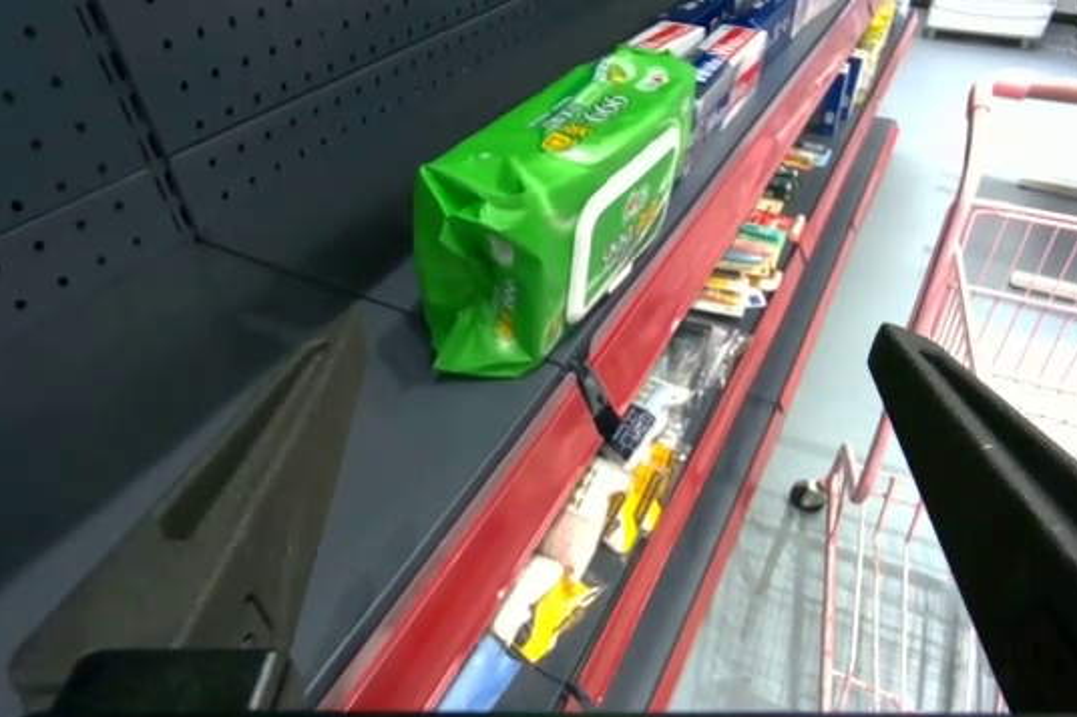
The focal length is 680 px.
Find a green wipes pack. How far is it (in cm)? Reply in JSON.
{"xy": [541, 201], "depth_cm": 27.7}
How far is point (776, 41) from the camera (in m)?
0.677
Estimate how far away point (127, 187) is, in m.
0.408
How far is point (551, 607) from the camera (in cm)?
67.5
